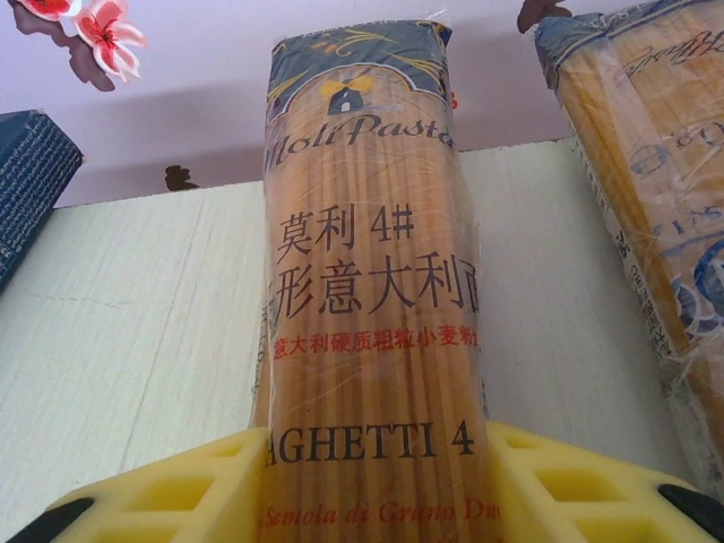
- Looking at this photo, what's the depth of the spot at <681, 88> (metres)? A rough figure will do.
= 0.12
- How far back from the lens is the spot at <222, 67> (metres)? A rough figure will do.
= 0.32
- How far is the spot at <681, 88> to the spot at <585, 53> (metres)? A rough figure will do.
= 0.04
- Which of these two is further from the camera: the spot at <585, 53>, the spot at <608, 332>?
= spot at <585, 53>
